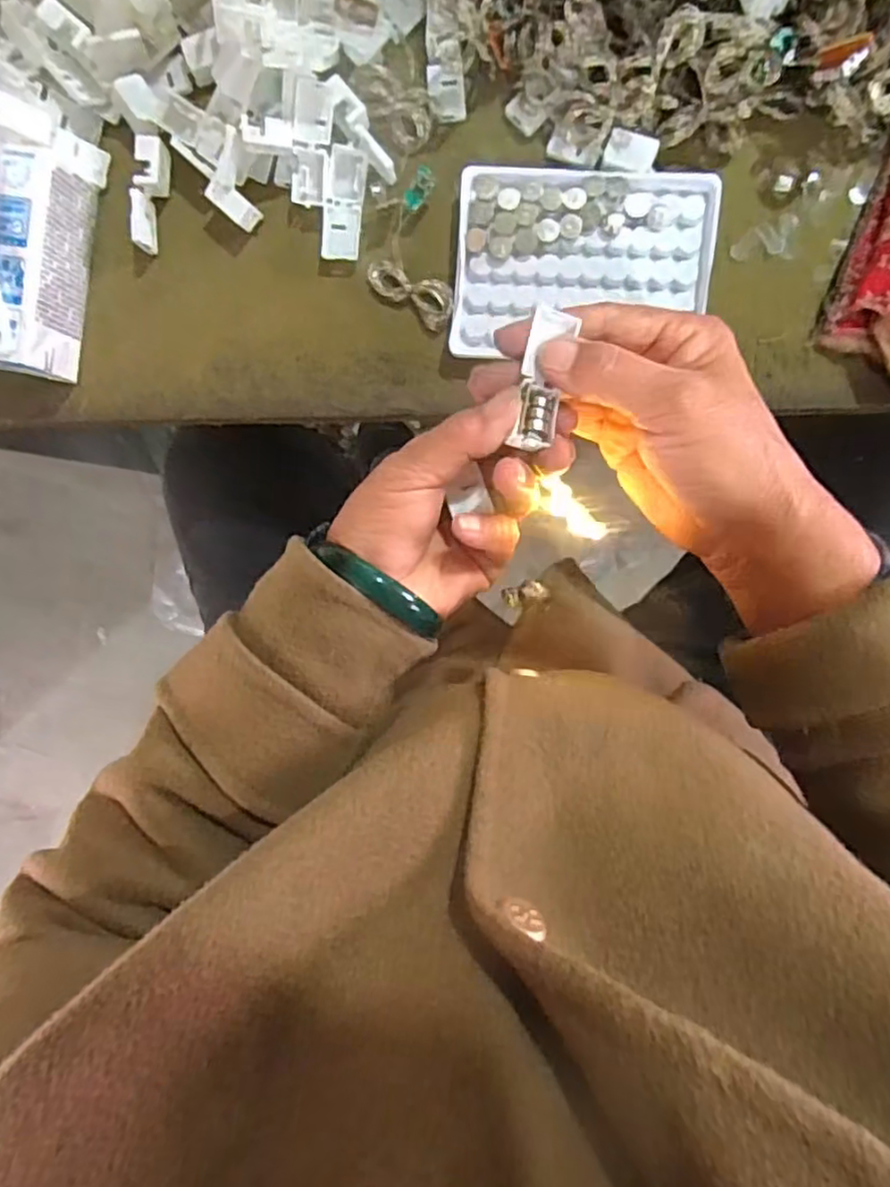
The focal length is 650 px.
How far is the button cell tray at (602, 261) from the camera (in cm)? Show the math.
Edges: (456, 263), (713, 263)
True span ≈ 13.2 cm
Apparent span = 713 − 456 = 257 px
Distance from the camera = focal length × true span ÷ apparent span = 650 × 13.2 ÷ 257 = 33.4 cm
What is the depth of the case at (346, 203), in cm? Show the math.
Edges: (347, 145), (339, 262)
True span ≈ 6.2 cm
Apparent span = √((347 − 339)² + (262 − 145)²) = 117 px
Distance from the camera = focal length × true span ÷ apparent span = 650 × 6.2 ÷ 117 = 34.4 cm
